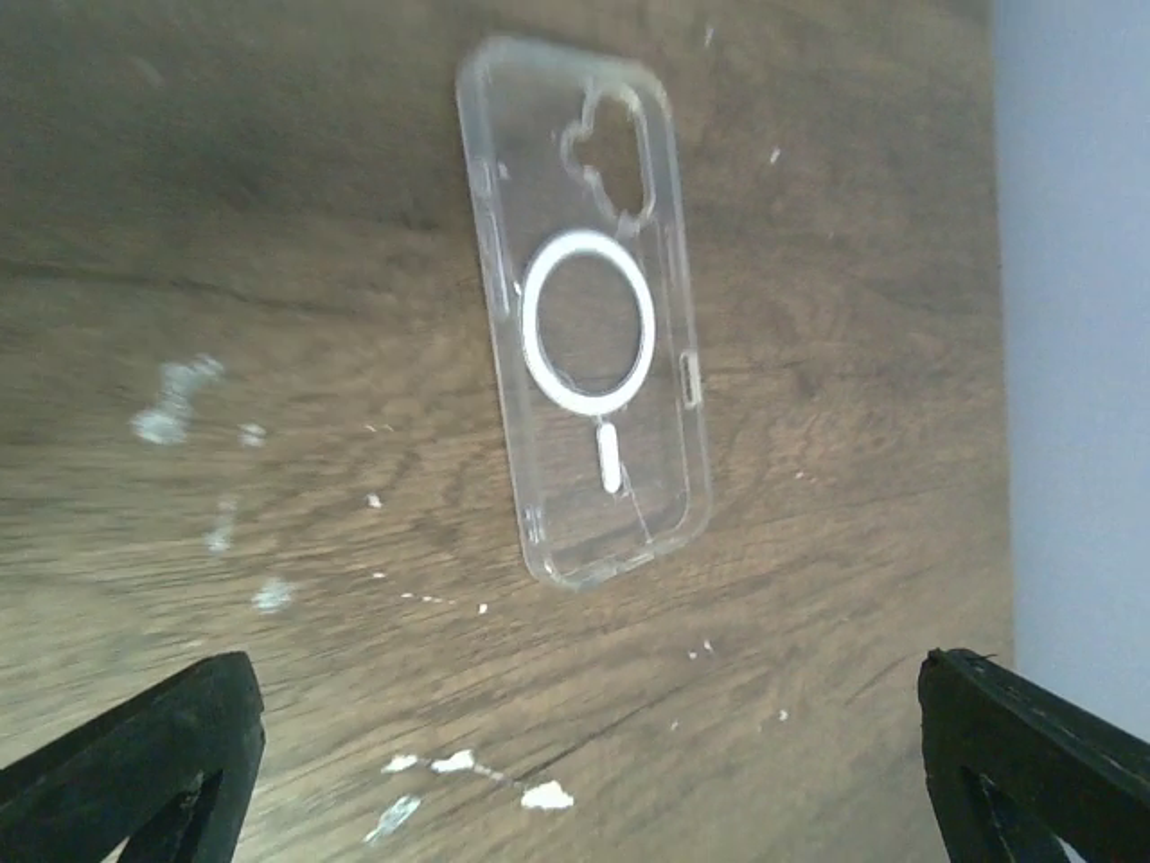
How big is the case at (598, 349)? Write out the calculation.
Actual size ≈ 16.4 cm
Opposite edges: (555, 48), (630, 569)
Size in the image = sqrt((630 - 555)^2 + (569 - 48)^2) = 526 px
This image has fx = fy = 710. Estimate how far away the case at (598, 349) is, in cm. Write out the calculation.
Distance = focal length * actual size / size in the image = 710 * 16.4 / 526 = 22.1 cm
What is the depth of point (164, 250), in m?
0.142
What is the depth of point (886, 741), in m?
0.359
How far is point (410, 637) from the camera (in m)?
0.180
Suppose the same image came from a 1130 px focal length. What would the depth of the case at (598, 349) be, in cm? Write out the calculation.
Distance = focal length * actual size / size in the image = 1130 * 16.4 / 526 = 35.2 cm
